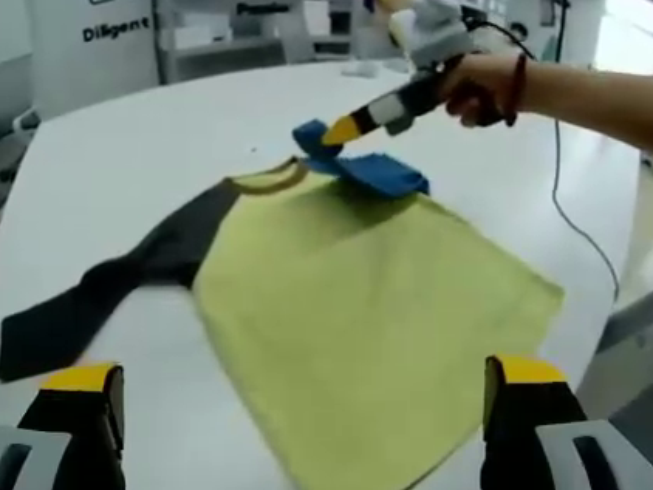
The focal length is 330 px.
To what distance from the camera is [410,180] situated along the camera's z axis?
481 millimetres

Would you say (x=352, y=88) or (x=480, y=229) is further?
(x=352, y=88)

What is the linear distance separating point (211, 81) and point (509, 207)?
896 millimetres

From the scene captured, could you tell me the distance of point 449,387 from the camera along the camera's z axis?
0.256 m

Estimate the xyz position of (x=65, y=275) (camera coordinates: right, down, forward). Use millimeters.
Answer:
(-303, 45, 297)

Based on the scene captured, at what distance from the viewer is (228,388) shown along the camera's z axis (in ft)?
0.800

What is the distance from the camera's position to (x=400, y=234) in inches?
15.92

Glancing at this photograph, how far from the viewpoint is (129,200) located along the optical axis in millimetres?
414

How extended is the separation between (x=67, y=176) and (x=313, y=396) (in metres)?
0.556

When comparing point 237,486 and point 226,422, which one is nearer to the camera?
point 237,486

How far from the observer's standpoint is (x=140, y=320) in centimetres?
27.6

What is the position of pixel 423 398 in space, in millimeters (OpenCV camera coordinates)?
(83, 130, 248)

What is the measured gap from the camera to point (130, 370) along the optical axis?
23.7 cm

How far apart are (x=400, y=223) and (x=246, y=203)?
0.203 meters

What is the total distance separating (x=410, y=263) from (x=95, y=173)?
528 millimetres

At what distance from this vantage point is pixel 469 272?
14.23 inches

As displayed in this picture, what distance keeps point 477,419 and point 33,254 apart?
54.1 cm

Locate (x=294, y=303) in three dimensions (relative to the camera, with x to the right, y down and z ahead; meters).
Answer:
(-0.030, 0.057, 0.313)

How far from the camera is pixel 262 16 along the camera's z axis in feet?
7.565

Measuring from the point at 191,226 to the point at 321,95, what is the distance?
0.602m

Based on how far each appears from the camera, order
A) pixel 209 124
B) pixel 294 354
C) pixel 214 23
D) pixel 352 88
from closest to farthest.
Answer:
pixel 294 354, pixel 209 124, pixel 352 88, pixel 214 23

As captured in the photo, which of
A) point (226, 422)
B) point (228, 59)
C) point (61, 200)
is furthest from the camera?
point (228, 59)

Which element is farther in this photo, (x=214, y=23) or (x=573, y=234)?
(x=214, y=23)
